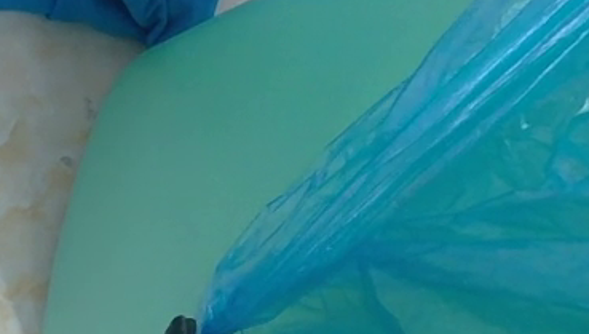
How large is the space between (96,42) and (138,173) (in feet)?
0.288

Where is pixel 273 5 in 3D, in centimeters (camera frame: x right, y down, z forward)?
(-0.7, -4.9, 22.2)

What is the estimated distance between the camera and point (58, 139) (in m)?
0.294

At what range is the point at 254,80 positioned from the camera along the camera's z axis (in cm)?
21.0

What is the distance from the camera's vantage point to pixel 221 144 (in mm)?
215

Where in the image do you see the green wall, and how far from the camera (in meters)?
(182,168), 0.227 meters

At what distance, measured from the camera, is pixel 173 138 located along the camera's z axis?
23.8 centimetres

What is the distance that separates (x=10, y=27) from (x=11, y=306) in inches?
4.61

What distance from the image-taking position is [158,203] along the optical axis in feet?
0.763

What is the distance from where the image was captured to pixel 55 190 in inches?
11.50

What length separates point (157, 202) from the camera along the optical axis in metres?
0.234

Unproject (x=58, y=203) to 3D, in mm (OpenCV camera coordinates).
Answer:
(-104, 16, 293)

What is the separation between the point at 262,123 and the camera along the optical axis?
20.2 centimetres

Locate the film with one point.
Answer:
[533, 136]
